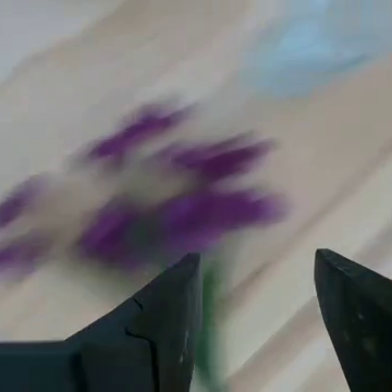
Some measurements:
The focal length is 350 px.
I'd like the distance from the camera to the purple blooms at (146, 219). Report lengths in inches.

9.2 inches

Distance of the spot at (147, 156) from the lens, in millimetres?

233 millimetres

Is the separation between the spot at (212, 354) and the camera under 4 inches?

no

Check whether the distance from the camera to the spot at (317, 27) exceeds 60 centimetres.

no

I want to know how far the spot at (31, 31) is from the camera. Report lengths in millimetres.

216 millimetres

